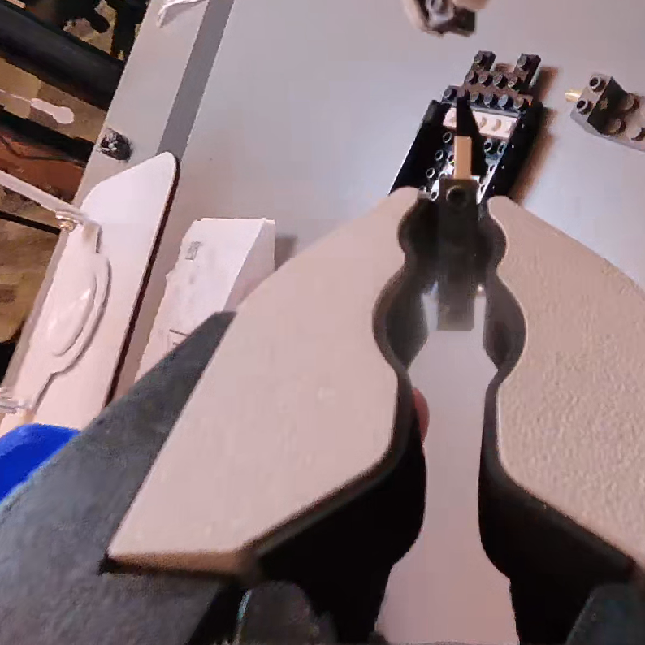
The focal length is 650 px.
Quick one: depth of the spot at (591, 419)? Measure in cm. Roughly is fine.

7 centimeters.

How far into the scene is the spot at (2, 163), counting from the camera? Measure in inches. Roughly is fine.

96 inches.

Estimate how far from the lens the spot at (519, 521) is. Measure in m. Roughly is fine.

0.07 meters.

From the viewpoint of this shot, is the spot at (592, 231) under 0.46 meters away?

Yes.

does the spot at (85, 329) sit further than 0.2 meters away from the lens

Yes.

